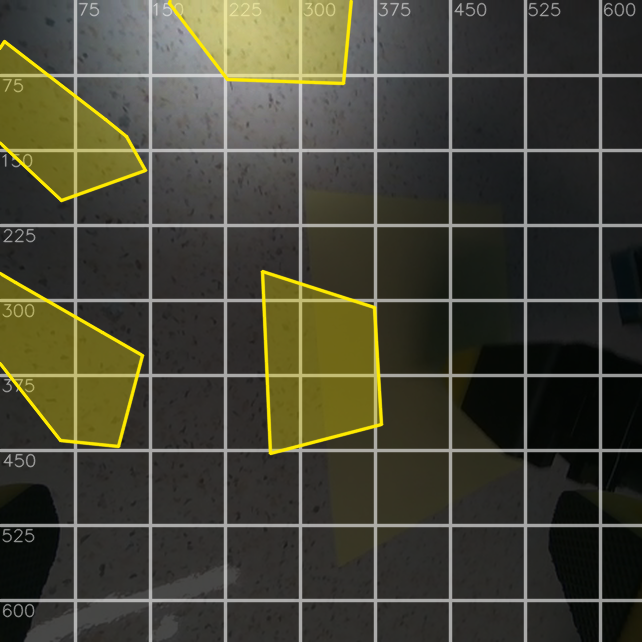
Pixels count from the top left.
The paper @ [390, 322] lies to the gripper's right.
